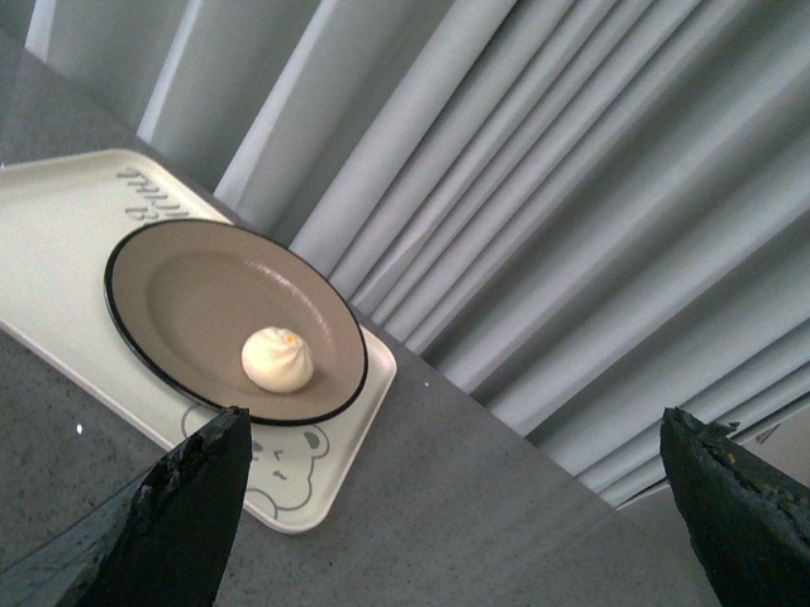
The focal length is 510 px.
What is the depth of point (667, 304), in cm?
53.6
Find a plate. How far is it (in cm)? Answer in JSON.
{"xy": [193, 285], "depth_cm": 42.6}
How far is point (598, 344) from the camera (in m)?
0.580
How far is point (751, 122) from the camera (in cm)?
44.7
